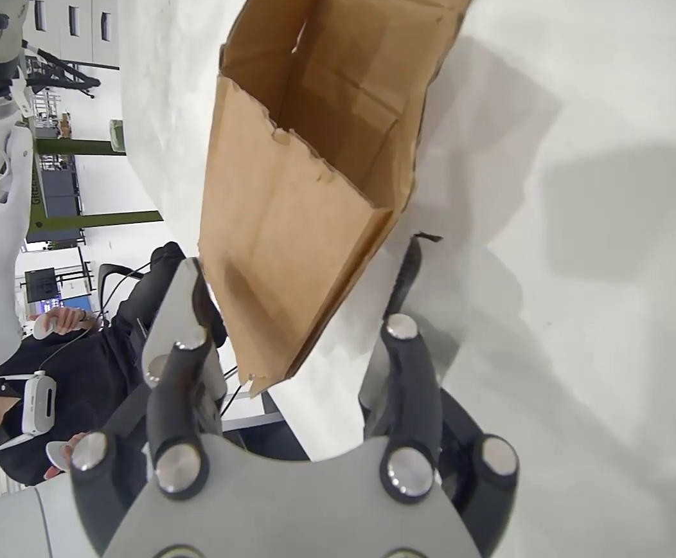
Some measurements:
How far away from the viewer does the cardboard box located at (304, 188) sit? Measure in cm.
8.2 centimeters
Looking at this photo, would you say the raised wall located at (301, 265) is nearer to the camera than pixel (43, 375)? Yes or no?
yes
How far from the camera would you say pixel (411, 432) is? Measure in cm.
6.9 centimeters
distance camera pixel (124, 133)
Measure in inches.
17.8 inches
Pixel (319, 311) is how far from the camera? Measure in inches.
3.6 inches
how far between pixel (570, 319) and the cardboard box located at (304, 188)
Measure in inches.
3.6 inches
